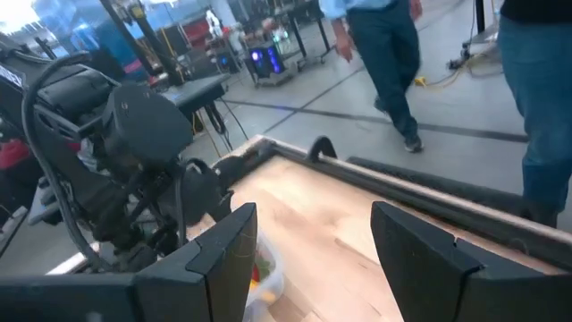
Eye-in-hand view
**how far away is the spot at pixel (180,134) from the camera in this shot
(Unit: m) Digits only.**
0.27

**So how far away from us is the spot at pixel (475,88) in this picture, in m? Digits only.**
2.27

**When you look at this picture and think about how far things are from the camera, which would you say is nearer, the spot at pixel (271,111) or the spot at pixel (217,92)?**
spot at pixel (217,92)

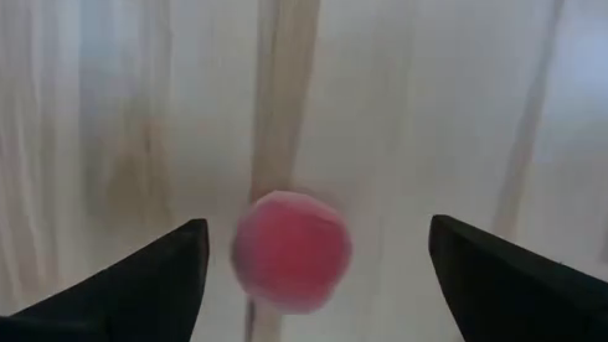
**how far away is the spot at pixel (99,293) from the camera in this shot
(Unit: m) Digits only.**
0.06

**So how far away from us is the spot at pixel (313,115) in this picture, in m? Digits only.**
0.12

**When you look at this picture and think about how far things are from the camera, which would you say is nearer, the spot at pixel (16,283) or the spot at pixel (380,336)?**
spot at pixel (16,283)

